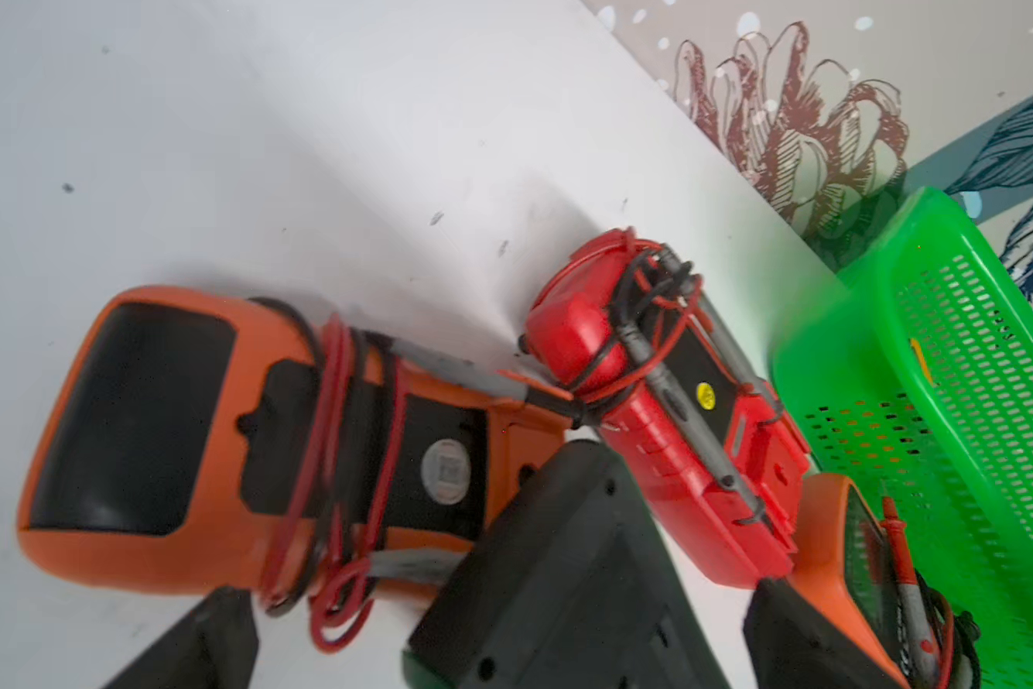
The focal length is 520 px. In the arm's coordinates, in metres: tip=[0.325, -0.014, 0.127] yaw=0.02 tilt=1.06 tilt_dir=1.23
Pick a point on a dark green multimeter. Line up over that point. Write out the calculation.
Dark green multimeter: pixel (572, 645)
Where the gripper would land: (370, 604)
Error right in the picture ≈ 0.050 m
Error up in the picture ≈ -0.009 m
Picture right, in the arm's axes = (cos(yaw), sin(yaw)) = (cos(0.02), sin(0.02)) = (1.000, 0.020)
Picture up, in the arm's axes = (-sin(yaw), cos(yaw)) = (-0.020, 1.000)
Move = error right * picture right + error up * picture up = 0.050 * (1.000, 0.020) + (-0.009) * (-0.020, 1.000) = (0.050, -0.008) m
New position = tip + move = (0.325, -0.014) + (0.050, -0.008) = (0.375, -0.022) m
Distance to move = sqrt(0.050^2 + (-0.008)^2) = 0.051 m
Lined up before moving (within 0.02 m)? 0.051 >= 0.02, so no
